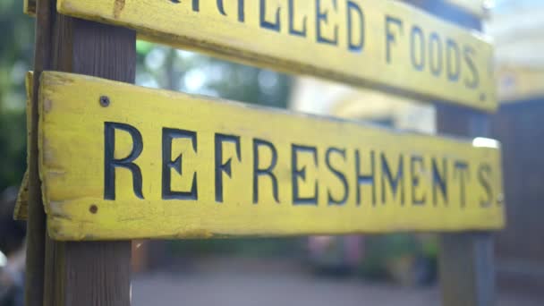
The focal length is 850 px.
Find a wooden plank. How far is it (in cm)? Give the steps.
Location: (243, 169)
Edges: (43, 151), (501, 191)
Apparent size = sqrt((501 - 43)^2 + (191 - 151)^2) = 460 px
True size ≈ 58.0 cm
Depth = focal length * true size / apparent size = 850 * 58.0 / 460 = 107.2 cm
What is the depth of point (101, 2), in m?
0.979
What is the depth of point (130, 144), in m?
0.991
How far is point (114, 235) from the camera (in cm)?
96.7
